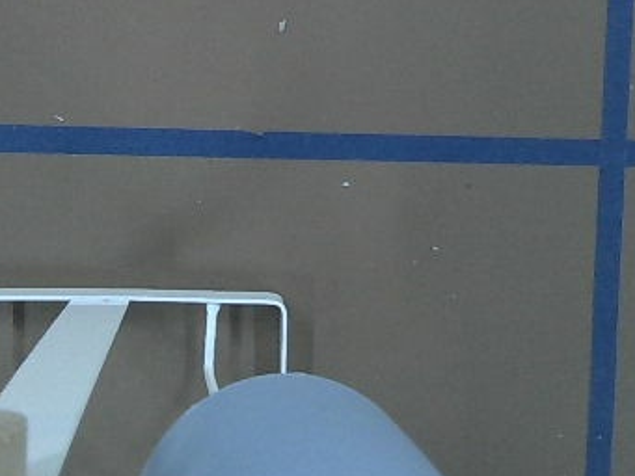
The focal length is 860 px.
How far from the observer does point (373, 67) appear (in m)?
0.31

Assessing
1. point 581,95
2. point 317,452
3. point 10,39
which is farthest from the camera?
point 581,95

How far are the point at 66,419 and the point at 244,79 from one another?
0.524ft

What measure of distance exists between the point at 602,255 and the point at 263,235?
128 mm

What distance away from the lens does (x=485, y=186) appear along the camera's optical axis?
0.32m

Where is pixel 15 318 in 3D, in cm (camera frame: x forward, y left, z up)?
(31.0, 10.9, -2.9)

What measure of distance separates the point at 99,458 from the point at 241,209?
0.10 meters

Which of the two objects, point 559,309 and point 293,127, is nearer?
point 293,127

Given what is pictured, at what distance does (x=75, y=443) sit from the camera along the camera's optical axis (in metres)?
0.32

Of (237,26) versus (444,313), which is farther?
(444,313)

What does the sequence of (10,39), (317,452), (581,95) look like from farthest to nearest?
(581,95) > (10,39) > (317,452)

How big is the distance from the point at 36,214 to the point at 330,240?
107 mm

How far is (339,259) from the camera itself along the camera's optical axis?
321 mm

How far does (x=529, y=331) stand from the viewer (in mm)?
333

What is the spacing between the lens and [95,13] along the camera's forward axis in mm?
300

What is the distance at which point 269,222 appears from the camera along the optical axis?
317 mm

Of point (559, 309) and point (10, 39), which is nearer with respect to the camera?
point (10, 39)

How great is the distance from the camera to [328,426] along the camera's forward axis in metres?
0.17

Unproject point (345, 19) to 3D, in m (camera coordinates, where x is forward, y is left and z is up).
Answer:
(0.309, -0.010, 0.079)

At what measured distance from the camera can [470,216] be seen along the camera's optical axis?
32.5 centimetres

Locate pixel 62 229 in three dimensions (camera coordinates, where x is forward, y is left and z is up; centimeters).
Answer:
(30.9, 9.2, 0.3)

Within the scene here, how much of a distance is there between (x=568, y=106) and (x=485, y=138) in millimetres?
34

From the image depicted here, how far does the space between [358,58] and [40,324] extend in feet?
0.49
